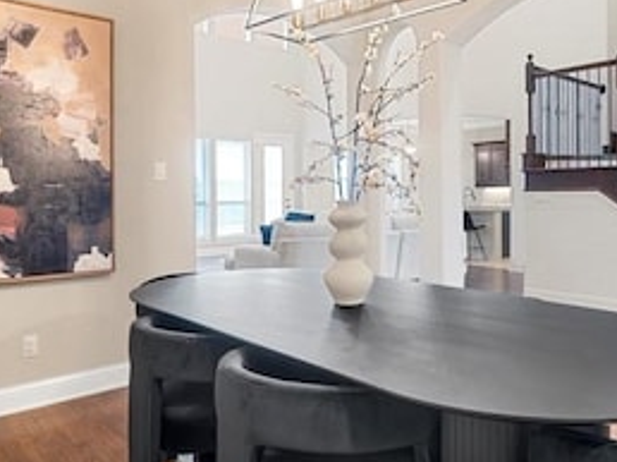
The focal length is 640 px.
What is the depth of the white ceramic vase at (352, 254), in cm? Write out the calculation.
Edges: (355, 202), (346, 307)
Real size: about 35.8 cm
Apparent size = sqrt((355 - 346)^2 + (307 - 202)^2) = 105 px
Depth = focal length * real size / apparent size = 640 * 35.8 / 105 = 218.2 cm
